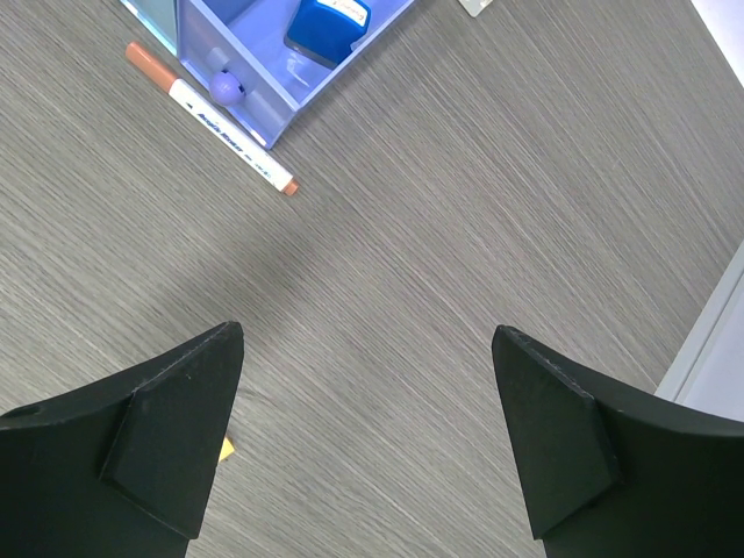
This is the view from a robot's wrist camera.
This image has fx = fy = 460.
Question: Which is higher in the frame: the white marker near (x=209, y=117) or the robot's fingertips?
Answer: In the frame, the white marker near (x=209, y=117) appears higher than the robot's fingertips.

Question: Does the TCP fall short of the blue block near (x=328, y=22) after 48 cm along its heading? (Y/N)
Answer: N

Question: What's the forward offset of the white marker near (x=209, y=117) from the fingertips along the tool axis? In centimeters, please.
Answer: Roughly 16.5 cm.

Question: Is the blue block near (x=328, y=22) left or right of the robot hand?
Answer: Confirmed: left.

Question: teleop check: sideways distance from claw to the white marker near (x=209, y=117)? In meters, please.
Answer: 0.096 m to the left, more or less.

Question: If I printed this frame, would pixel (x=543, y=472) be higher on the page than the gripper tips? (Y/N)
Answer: N.

